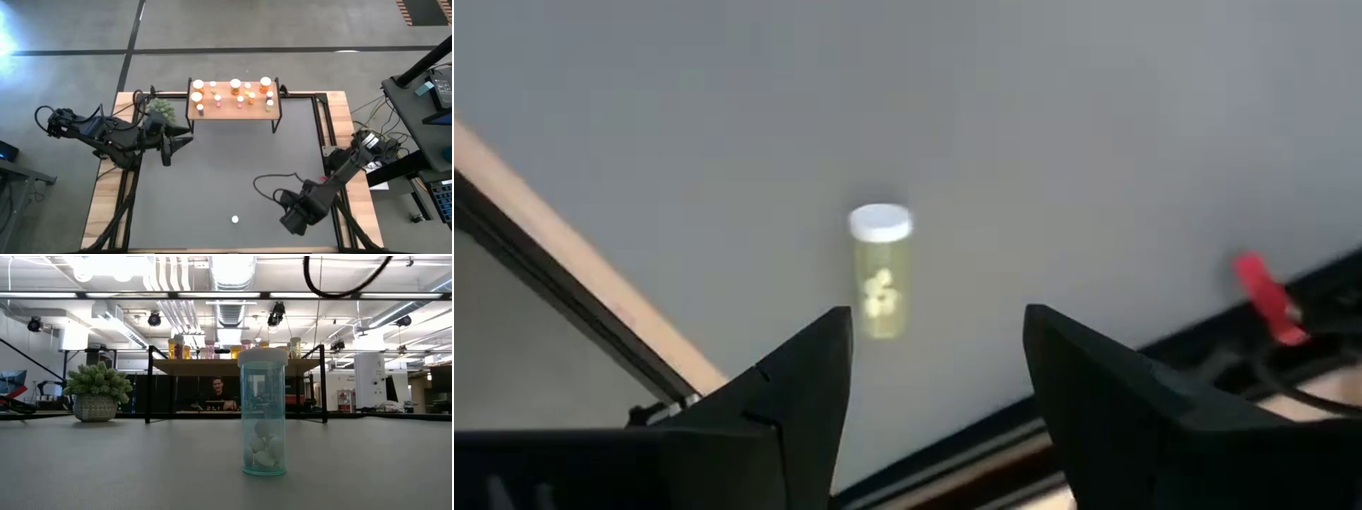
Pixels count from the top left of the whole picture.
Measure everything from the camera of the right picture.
Input: What's the grasp width for the yellow-green bottle at x=881, y=284, in inches?
Output: 1.0 in.
Input: If I'm looking through this camera, how far away is the red clip at x=1263, y=289, in inches?
Output: 9.3 in.
Input: What's the spatial distance between the yellow-green bottle at x=881, y=284 and the red clip at x=1263, y=289, in inches?
Output: 7.8 in.
Input: Tell me the actual length of the yellow-green bottle at x=881, y=284. (in inches)
Output: 2.7 in.
Input: Depth reading at the yellow-green bottle at x=881, y=284, in inches?
Output: 8.4 in.
